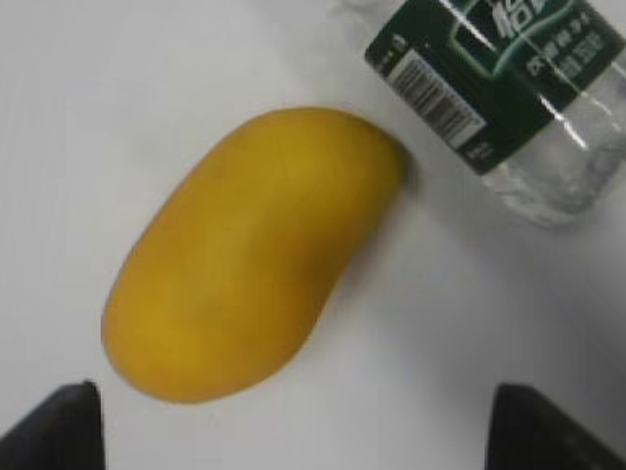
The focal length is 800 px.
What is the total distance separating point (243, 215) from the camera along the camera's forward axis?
9.63 inches

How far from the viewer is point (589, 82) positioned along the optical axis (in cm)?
22.5

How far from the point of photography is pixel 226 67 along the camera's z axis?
0.291 m

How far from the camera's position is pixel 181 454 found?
0.307 m

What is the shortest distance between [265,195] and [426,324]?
85 millimetres

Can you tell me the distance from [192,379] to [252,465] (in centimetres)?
6.8

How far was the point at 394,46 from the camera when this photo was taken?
0.777 feet

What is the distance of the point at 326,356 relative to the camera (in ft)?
0.973

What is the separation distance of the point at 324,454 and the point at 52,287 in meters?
0.122

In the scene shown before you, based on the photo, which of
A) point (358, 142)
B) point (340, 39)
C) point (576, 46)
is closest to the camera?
point (576, 46)

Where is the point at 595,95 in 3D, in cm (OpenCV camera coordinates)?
(7.8, -3.9, 22.7)

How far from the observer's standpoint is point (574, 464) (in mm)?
94

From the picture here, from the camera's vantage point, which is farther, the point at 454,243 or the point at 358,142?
the point at 454,243

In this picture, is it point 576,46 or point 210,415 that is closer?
point 576,46

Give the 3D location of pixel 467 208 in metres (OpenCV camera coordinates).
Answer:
(0.054, -0.009, 0.286)

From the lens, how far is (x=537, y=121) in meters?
0.228

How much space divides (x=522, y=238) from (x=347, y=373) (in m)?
0.079

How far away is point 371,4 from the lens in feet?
0.775

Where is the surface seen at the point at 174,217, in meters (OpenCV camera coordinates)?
(-0.045, -0.006, 0.255)

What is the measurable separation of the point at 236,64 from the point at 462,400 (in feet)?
0.482

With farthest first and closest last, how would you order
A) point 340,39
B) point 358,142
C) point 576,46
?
point 340,39, point 358,142, point 576,46

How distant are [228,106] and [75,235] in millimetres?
77
